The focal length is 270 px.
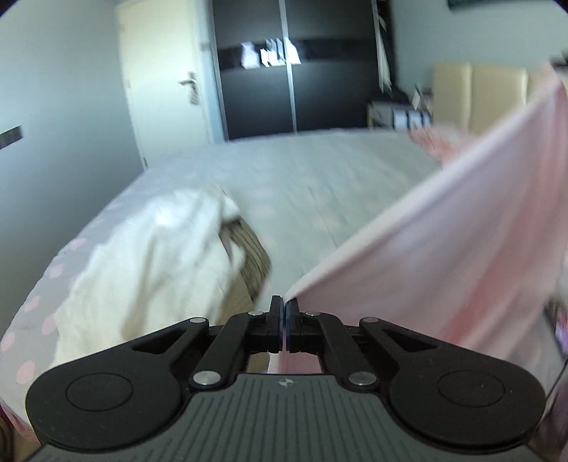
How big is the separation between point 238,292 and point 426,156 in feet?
3.861

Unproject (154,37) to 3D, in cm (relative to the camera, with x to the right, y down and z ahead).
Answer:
(-129.1, -195.8, 178.7)

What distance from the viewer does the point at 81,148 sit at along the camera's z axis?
1.527 meters

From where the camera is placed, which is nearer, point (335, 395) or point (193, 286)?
point (335, 395)

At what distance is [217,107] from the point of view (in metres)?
2.273

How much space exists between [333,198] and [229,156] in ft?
2.466

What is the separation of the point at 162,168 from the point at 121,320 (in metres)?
1.257

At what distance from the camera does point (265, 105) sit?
7.668 feet

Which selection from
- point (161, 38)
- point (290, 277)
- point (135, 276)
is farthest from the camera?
point (161, 38)

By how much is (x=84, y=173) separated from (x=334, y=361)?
89.96 inches

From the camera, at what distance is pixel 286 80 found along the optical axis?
2.206m

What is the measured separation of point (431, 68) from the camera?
154.7 centimetres

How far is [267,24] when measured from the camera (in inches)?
73.80

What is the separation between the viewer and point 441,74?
1.336m

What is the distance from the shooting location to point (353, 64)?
6.877ft

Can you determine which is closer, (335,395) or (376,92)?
(335,395)

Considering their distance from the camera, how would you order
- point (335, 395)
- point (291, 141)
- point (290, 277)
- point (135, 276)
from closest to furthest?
1. point (335, 395)
2. point (135, 276)
3. point (290, 277)
4. point (291, 141)

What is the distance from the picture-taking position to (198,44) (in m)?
1.896

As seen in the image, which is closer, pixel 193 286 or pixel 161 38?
pixel 193 286

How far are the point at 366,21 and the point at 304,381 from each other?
2884mm

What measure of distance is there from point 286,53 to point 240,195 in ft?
6.489

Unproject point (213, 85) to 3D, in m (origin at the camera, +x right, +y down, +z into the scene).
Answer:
(-0.690, -1.441, 2.149)

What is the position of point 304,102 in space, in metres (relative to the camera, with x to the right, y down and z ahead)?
(0.169, -1.303, 2.323)
